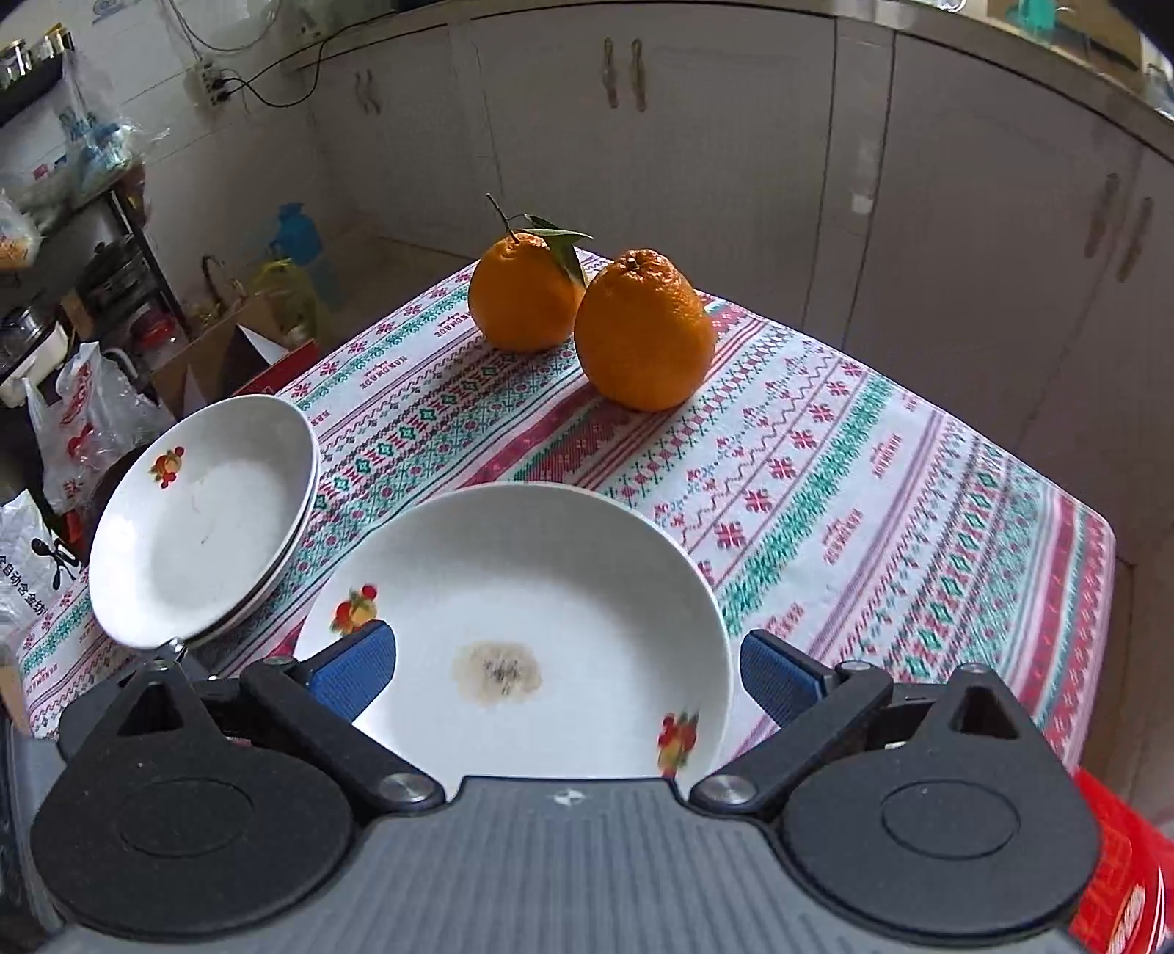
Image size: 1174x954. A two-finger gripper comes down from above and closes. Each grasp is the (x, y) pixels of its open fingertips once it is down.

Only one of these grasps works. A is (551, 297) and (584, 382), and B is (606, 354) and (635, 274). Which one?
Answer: B

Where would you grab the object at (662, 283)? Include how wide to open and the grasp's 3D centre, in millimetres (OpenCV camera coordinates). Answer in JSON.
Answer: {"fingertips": [[565, 326], [703, 285]], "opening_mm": 88, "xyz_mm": [38, -111, 286]}

